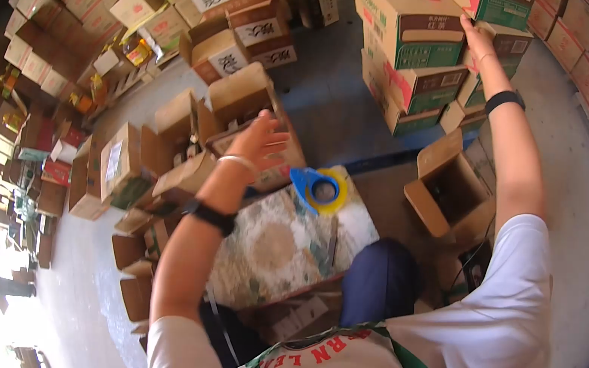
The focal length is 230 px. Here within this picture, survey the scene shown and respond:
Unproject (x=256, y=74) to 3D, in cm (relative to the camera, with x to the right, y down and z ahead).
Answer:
(-10.0, -28.9, 55.9)

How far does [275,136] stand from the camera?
16.00 inches

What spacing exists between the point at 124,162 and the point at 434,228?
896mm

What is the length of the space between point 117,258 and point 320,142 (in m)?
0.888

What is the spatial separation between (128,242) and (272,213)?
0.610m

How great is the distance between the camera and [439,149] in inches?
20.56

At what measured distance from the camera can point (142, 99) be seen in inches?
60.21

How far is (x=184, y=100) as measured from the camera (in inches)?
24.19

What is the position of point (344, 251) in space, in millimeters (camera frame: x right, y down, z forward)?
(141, 189, 624)

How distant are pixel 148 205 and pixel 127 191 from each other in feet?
0.377

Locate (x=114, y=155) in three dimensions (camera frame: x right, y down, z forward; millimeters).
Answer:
(-614, -105, 611)

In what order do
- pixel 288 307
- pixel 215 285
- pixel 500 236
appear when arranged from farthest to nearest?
pixel 288 307 > pixel 215 285 > pixel 500 236

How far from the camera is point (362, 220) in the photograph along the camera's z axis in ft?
2.090

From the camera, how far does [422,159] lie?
52.6 cm

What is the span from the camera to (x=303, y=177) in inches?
25.96

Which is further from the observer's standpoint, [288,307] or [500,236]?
[288,307]

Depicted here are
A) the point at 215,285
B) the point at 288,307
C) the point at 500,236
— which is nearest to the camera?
the point at 500,236

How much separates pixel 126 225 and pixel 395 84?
103.5 centimetres

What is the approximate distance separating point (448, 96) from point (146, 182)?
97.5 cm

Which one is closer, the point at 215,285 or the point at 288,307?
the point at 215,285

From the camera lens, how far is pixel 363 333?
0.260 meters

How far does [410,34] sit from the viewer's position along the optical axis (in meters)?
0.356
